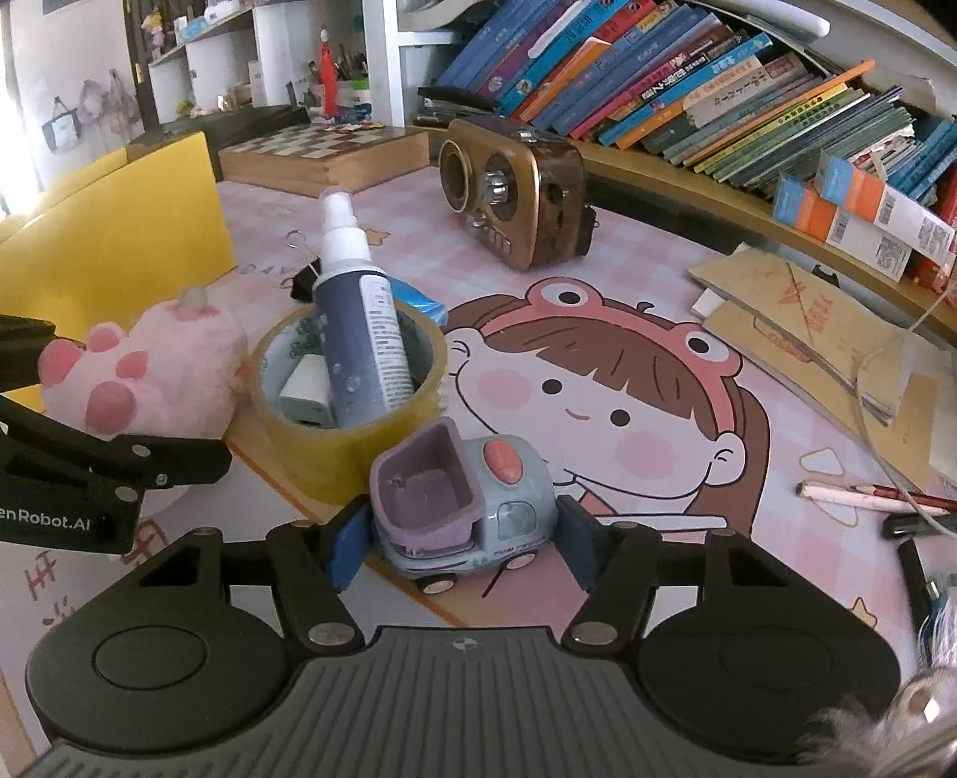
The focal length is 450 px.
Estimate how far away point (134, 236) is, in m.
0.233
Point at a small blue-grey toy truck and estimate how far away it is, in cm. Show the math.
Pixel: (466, 503)
Edge pixels: (371, 503), (554, 486)
Size in the image = √((554 - 371)² + (503 - 486)²) = 184 px
Physical size ≈ 5.0 cm
Distance from the camera = focal length × physical size / size in the image = 450 × 5.0 / 184 = 12.2 cm
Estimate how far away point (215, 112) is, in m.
0.802
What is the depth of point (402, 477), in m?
0.129
